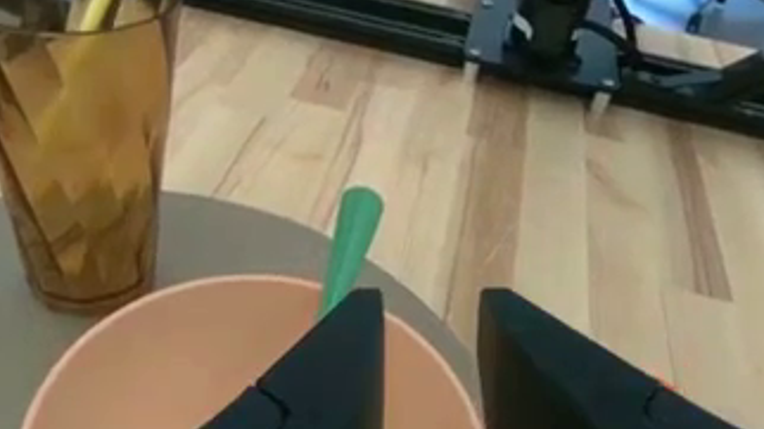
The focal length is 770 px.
1. Say whether the green-handled utensil at pixel 357,221 is less than 30 centimetres from the pincer tips. (Y/N)
Y
2. What's the left-right separation from the fingertips to the bowl at pixel 179,351, in cm? Roughly is fine. Don't use digits.
Left by eight centimetres
3. how much further does the gripper need to advance to be level with the bowl at pixel 179,351
In cm, please. Roughly is fine. Don't use digits.
Sixteen centimetres
4. In the end effector frame, what up/down move lines me up with the bowl at pixel 179,351, in cm? Roughly is fine. Don't use digits.
Down by ten centimetres
